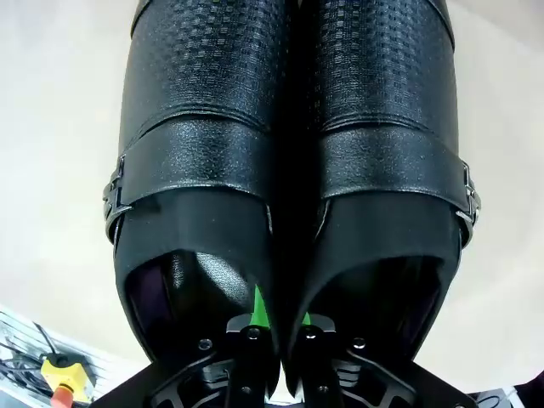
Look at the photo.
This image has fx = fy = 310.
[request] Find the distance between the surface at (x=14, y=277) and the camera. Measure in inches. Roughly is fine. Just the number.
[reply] 8
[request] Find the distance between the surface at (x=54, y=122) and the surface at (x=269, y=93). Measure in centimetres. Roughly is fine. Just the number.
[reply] 15
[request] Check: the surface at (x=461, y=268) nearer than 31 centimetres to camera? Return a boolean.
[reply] true
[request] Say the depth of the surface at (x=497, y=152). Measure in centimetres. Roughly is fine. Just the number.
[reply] 16
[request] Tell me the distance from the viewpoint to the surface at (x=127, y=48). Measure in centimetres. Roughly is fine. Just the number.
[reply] 14
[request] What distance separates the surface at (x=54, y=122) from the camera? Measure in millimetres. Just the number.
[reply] 158
